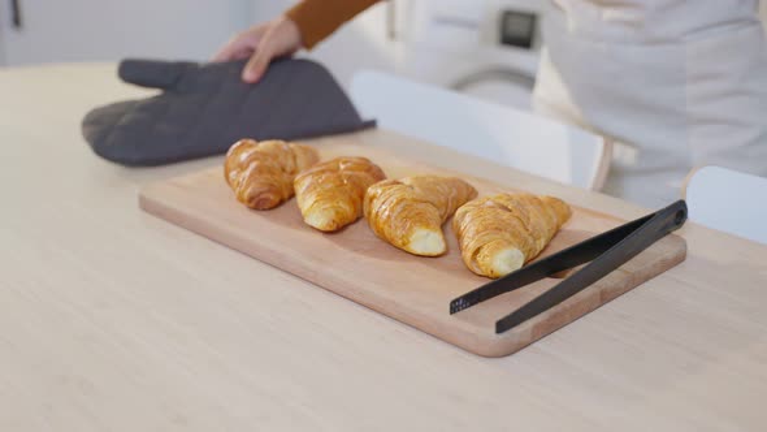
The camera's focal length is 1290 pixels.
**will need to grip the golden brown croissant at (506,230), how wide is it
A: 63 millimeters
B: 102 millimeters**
A

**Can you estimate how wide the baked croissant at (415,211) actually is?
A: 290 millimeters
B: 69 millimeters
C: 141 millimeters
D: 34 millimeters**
B

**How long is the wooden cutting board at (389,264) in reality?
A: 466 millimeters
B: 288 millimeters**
A

